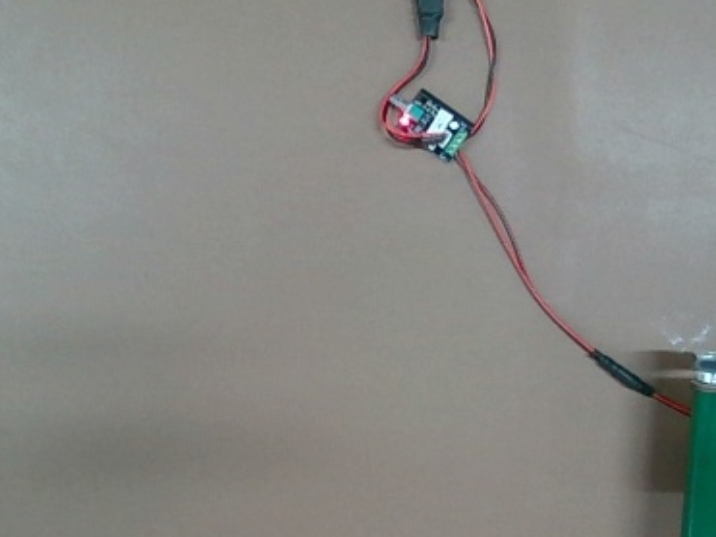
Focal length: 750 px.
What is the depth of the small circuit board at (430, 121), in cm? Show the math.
Physical span: about 4.9 cm
Endpoints: (409, 106), (462, 145)
Span in pixels = sqrt((462 - 409)^2 + (145 - 106)^2) = 66 px
Distance = focal length * physical span / span in pixels = 750 * 4.9 / 66 = 55.7 cm
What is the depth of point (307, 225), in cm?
58.4
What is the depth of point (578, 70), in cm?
57.2
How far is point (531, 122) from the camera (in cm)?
57.7
